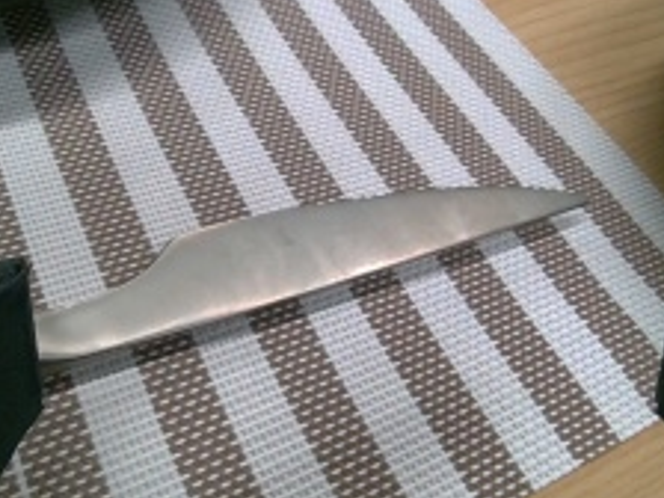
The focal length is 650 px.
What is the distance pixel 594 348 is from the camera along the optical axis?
141mm

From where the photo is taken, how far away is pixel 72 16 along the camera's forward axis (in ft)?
0.531

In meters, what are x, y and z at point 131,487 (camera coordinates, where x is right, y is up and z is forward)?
(-0.033, -0.039, 0.103)

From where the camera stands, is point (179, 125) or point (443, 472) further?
point (179, 125)

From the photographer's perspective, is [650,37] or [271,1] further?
[650,37]

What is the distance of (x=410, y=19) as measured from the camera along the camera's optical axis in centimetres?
19.3

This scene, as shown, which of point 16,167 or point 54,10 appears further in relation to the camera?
point 54,10

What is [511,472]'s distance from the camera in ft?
0.395

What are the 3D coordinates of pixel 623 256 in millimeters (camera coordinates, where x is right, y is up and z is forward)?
(69, -2, 158)

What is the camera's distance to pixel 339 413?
0.119 meters

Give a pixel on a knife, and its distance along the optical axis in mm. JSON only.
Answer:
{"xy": [315, 253], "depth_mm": 132}

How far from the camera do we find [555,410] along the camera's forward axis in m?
0.130

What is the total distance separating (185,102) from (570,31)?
129 millimetres

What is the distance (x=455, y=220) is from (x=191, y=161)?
2.40 inches

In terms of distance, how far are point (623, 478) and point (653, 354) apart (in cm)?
3.1

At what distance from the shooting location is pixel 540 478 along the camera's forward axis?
0.399 feet

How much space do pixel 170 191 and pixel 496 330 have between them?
0.076 m

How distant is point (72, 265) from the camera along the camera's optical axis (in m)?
0.123
